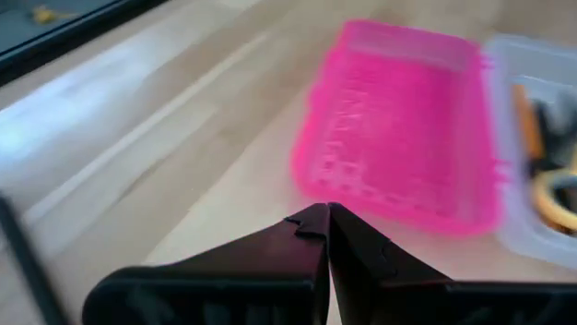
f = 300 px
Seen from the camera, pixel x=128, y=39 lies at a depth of 13.5in.
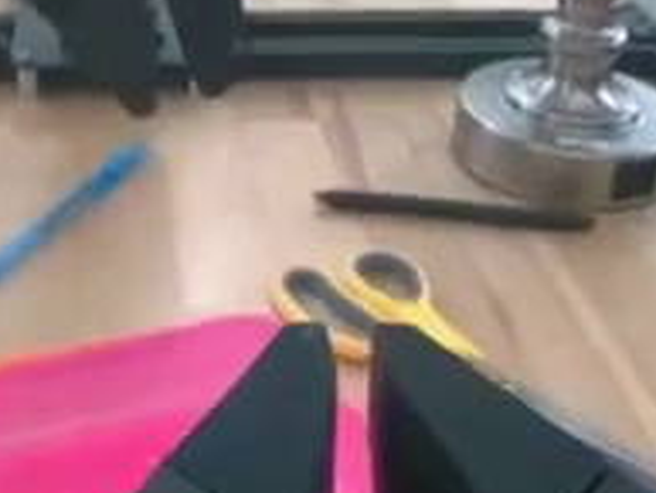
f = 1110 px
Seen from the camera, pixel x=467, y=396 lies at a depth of 3.5in.
